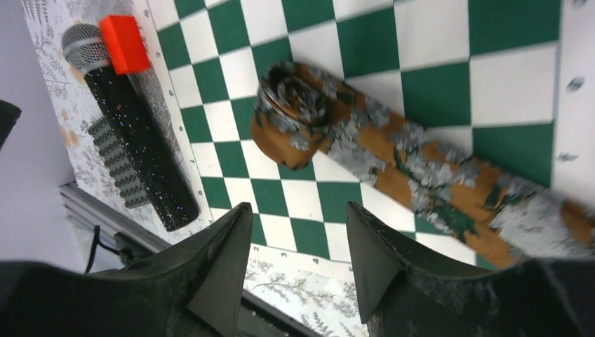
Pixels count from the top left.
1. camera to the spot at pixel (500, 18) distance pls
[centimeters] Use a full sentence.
Seen from the camera, the spot at pixel (500, 18) lies at a depth of 14.8 centimeters.
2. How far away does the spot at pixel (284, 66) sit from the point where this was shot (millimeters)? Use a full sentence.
The spot at pixel (284, 66) appears at a camera distance of 202 millimeters.
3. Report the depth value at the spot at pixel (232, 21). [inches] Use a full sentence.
Along the camera's viewing axis, the spot at pixel (232, 21) is 9.3 inches out.
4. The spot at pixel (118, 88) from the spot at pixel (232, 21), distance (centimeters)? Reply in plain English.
Straight-line distance, the spot at pixel (118, 88) to the spot at pixel (232, 21): 15.8 centimeters.
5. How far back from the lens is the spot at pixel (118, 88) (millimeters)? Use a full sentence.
The estimated depth of the spot at pixel (118, 88) from the camera is 311 millimeters.
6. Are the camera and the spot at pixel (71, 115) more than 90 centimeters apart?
nope
